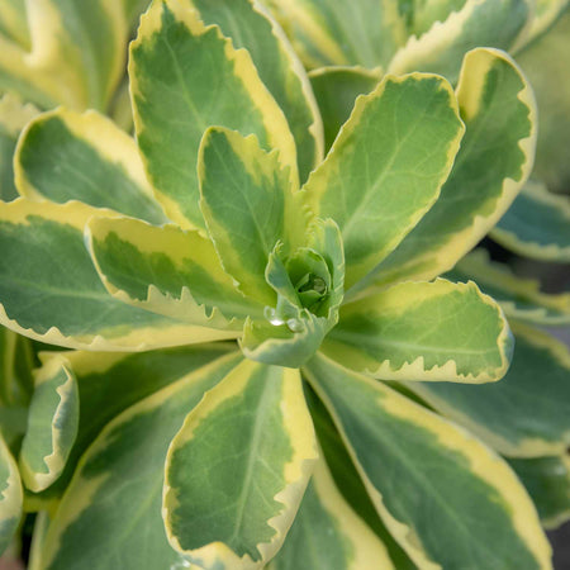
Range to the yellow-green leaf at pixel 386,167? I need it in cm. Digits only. 19.1
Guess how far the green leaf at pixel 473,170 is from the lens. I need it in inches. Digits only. 7.9
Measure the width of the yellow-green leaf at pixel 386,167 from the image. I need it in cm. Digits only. 1.9
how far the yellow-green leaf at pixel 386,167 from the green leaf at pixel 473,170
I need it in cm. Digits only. 1.9
